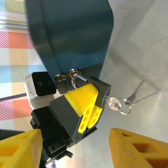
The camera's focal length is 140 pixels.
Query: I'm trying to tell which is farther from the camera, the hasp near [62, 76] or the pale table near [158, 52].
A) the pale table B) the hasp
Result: B
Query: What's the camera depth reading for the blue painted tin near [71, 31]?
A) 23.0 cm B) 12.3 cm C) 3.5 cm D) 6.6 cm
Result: B
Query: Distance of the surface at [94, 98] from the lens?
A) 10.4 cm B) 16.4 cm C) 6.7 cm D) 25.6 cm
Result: B
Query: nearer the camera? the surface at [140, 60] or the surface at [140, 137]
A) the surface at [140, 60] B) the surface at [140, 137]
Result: B
